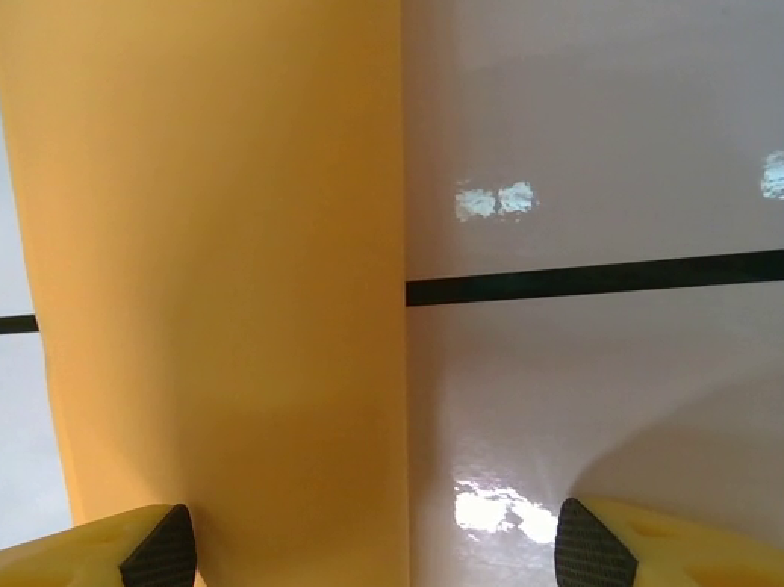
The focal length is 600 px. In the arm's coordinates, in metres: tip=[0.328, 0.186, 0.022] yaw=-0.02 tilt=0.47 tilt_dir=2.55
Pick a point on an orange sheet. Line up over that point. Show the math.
Orange sheet: pixel (199, 94)
Where the gripper would land: (392, 508)
Offset right in the image ≈ -0.028 m
Offset up in the image ≈ 0.066 m
Image right, in the arm's axes = (cos(yaw), sin(yaw)) = (cos(-0.02), sin(-0.02)) = (1.000, -0.020)
Image up, in the arm's axes = (-sin(yaw), cos(yaw)) = (0.020, 1.000)
Move = offset right × image right + offset up × image up = -0.028 × (1.000, -0.020) + 0.066 × (0.020, 1.000) = (-0.027, 0.067) m
Goal = tip + move = (0.328, 0.186) + (-0.027, 0.067) = (0.301, 0.253) m
Distance to move = √((-0.027)² + 0.067²) = 0.072 m
Lined up to begin with (within 0.02 m)? 0.072 ≥ 0.02, so no
